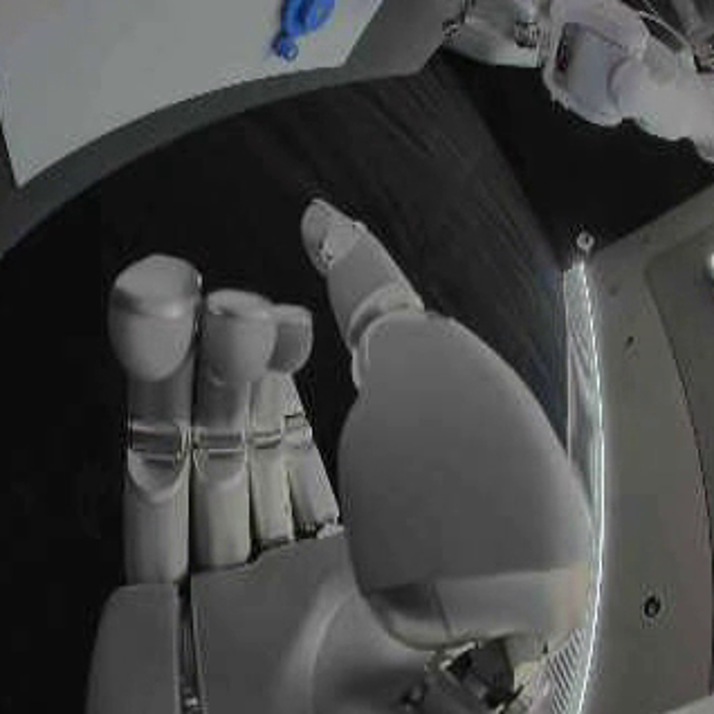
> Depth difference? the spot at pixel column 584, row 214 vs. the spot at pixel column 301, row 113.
approximately 1.46 m
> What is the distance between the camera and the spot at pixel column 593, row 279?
approximately 2.30 m
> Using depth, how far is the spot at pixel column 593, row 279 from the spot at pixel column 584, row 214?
approximately 0.52 m
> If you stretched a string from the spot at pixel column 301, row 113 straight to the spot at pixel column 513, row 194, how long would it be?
approximately 1.94 m
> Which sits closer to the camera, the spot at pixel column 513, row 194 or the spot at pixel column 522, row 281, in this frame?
the spot at pixel column 522, row 281
